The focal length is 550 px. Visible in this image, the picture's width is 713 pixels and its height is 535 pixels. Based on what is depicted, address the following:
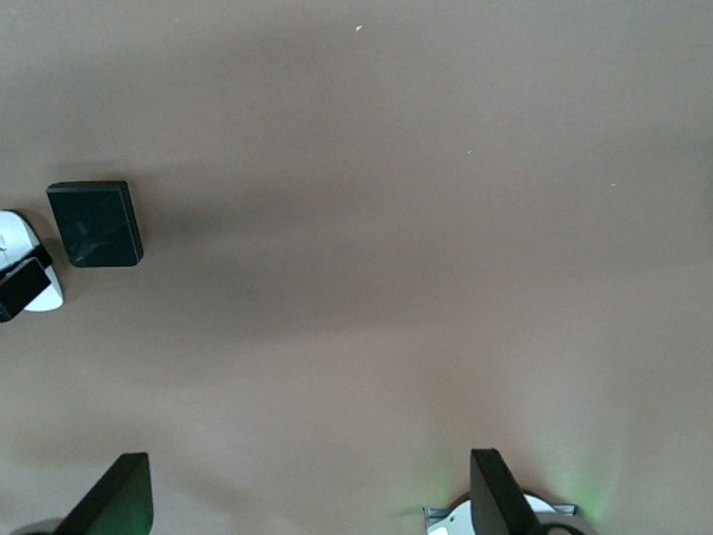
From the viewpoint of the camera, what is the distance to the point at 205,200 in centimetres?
50.2

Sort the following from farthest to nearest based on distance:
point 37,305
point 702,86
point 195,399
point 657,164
point 195,399, point 37,305, point 657,164, point 702,86

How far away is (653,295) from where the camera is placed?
525 mm

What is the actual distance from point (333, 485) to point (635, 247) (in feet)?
1.467

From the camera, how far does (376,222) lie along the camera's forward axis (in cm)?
50.4

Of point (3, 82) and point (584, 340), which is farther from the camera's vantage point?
point (584, 340)

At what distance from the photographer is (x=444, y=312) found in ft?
1.799

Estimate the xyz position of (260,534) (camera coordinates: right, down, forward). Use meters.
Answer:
(-0.132, 0.366, 0.743)

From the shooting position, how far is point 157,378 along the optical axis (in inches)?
24.11

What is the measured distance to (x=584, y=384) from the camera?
0.583 meters

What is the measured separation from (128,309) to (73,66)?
0.804 ft

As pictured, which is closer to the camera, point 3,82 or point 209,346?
point 3,82

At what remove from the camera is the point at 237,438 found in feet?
2.140

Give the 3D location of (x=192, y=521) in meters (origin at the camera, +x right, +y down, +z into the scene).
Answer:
(-0.224, 0.348, 0.737)

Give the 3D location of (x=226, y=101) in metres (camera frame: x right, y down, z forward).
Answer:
(-0.110, -0.140, 0.456)

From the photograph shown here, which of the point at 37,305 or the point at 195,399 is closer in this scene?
the point at 37,305

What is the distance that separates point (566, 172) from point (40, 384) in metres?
0.615

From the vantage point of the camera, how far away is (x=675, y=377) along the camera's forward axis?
22.53 inches

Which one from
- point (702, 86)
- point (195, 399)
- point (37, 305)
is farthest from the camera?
point (195, 399)

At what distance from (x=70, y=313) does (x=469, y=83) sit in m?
0.466

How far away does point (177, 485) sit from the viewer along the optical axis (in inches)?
27.60

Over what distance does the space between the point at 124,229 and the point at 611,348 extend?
1.626 ft

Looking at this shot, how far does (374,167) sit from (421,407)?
285 millimetres
